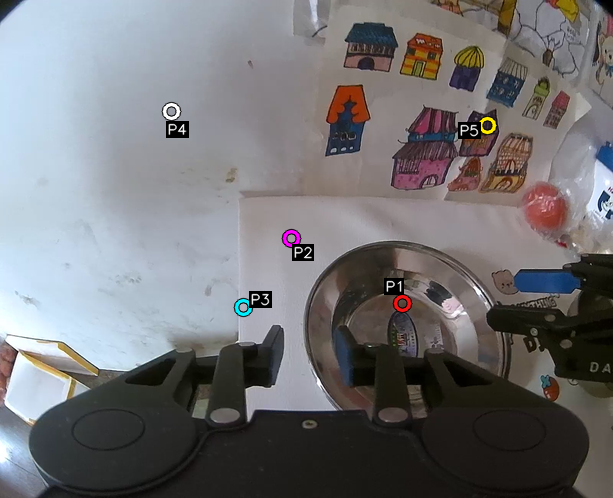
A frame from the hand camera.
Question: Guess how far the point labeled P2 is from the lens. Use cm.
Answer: around 27.4 cm

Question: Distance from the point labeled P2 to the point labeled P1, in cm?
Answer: around 12.0 cm

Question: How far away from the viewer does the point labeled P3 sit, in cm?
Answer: around 22.5 cm

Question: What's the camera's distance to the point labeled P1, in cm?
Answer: around 22.5 cm

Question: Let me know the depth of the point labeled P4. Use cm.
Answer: around 21.8 cm

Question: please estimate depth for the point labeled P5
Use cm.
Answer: around 25.6 cm

